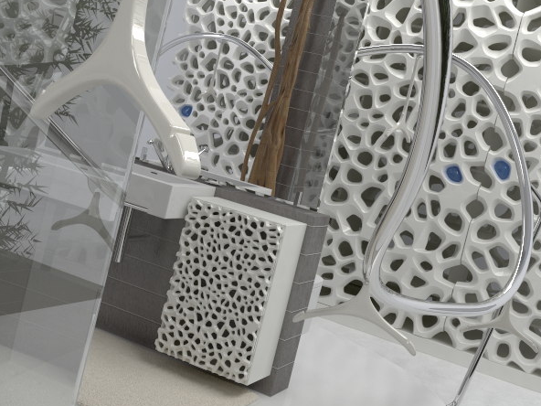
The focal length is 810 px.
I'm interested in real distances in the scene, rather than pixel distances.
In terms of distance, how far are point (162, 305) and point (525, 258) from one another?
1816 mm

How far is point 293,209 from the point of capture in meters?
3.72

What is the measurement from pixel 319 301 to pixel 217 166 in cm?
245

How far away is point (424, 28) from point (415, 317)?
452 cm

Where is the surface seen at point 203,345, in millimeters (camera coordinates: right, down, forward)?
(-291, 617, 3602)

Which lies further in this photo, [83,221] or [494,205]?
[494,205]

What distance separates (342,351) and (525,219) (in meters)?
1.33

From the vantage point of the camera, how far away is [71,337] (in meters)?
2.25

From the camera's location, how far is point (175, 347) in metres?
3.66

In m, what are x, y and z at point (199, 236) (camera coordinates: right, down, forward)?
(-0.31, 0.15, 3.61)

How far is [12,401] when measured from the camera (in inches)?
82.7

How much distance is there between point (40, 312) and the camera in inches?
82.8

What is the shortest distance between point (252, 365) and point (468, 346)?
2654mm

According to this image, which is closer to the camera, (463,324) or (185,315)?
(185,315)

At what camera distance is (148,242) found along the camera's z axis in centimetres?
403

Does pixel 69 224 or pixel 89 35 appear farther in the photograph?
pixel 69 224

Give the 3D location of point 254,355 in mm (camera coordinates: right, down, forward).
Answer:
(-67, 650, 3532)

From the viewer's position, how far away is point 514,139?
14.9 ft

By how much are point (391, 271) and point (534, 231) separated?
1674 millimetres

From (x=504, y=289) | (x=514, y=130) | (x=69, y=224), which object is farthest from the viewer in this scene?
(x=514, y=130)

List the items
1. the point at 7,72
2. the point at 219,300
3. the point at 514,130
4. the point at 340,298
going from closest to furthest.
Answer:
1. the point at 7,72
2. the point at 219,300
3. the point at 514,130
4. the point at 340,298

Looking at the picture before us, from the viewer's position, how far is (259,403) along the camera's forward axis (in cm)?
364

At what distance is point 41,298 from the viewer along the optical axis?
209 cm
